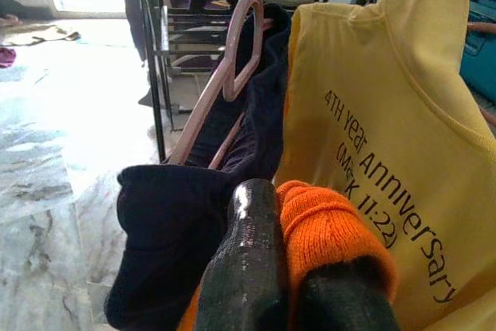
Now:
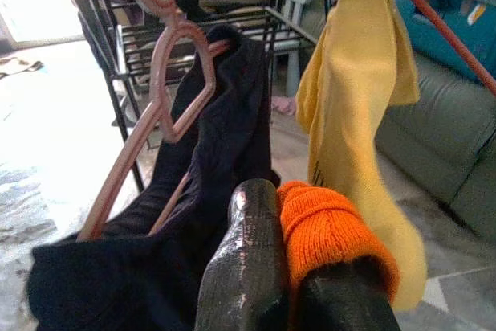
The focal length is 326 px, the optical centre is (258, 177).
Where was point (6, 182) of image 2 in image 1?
[30, 141]
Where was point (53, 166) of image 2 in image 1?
[77, 133]
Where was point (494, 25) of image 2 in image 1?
out of view
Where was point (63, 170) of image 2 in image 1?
[86, 139]
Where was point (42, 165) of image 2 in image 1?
[66, 130]
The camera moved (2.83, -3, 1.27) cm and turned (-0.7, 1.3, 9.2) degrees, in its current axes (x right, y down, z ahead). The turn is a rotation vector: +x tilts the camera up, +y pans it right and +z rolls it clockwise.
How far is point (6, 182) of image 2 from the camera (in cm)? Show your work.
Match in image 1: (30, 141)
Lens distortion: small
With the camera's turn undone = (30, 141) rotated by (0.7, -1.3, -9.2) degrees = (15, 175)
Parallax in x = 15 - 6 = 9 px, too small to triangulate
Estimated depth ≈ 121.2 cm
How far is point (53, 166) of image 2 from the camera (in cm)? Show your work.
Match in image 1: (77, 133)
Lens distortion: small
With the camera's turn undone = (77, 133) rotated by (0.7, -1.3, -9.2) degrees = (62, 159)
Parallax in x = 62 - 53 = 9 px, too small to triangulate
Estimated depth ≈ 128.2 cm
